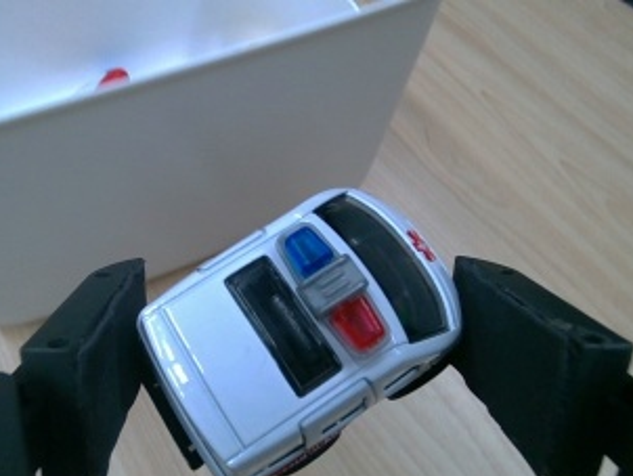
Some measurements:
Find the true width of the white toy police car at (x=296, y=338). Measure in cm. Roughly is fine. Something like 4cm.
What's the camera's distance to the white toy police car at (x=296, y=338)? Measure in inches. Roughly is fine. Around 3in.
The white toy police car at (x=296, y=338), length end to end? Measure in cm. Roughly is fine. Looks like 5cm.
